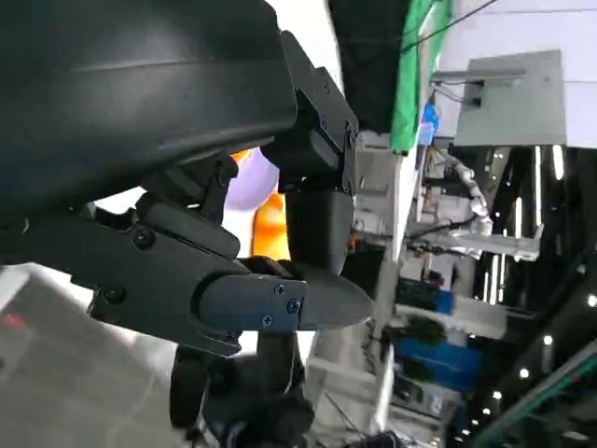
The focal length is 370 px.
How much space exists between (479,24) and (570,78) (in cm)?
56.4

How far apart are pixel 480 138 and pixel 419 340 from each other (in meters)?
4.109

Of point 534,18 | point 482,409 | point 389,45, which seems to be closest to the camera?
point 389,45

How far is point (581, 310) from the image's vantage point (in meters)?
3.413

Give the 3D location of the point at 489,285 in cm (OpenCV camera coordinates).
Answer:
(244.0, 78.9, 480.2)

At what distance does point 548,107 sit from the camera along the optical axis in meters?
1.268

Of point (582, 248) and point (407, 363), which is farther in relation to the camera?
point (407, 363)

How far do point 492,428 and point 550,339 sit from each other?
51.39 inches

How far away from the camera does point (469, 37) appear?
187.8 centimetres

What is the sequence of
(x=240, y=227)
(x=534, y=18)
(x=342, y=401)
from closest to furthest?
(x=240, y=227), (x=534, y=18), (x=342, y=401)

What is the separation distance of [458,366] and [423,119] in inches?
168.94

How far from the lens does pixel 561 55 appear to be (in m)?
1.355

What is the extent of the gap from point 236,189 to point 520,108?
1.316 m

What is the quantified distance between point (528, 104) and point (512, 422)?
13.098 feet

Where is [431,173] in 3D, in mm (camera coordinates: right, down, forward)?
(881, -362, 2531)

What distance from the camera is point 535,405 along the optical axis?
3.646 metres

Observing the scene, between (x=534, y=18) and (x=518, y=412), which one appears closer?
(x=534, y=18)

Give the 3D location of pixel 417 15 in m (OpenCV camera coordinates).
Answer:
(0.257, -0.476, 0.821)

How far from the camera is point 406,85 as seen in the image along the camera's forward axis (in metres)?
0.910

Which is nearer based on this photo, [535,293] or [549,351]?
[549,351]

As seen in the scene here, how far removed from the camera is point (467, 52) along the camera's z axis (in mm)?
1935

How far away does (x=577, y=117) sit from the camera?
200.4cm

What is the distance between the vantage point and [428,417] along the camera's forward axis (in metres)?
4.614
